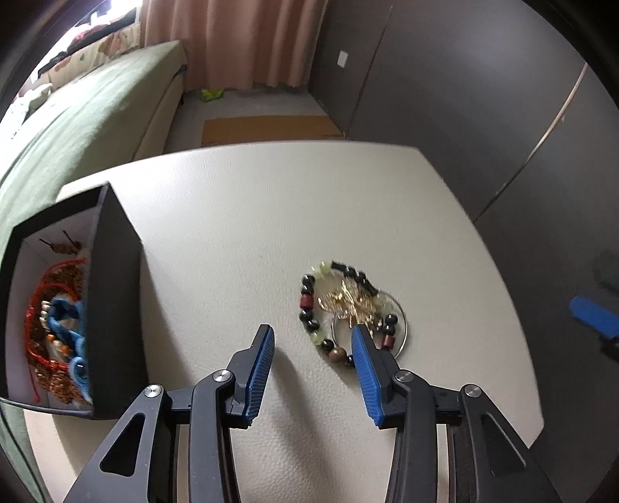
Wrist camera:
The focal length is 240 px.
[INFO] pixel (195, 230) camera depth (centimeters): 14.7
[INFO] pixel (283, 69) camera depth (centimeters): 104.7
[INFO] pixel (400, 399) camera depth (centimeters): 6.6
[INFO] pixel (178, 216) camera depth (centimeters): 14.9
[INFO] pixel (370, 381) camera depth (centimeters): 7.6
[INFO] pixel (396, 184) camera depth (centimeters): 20.5
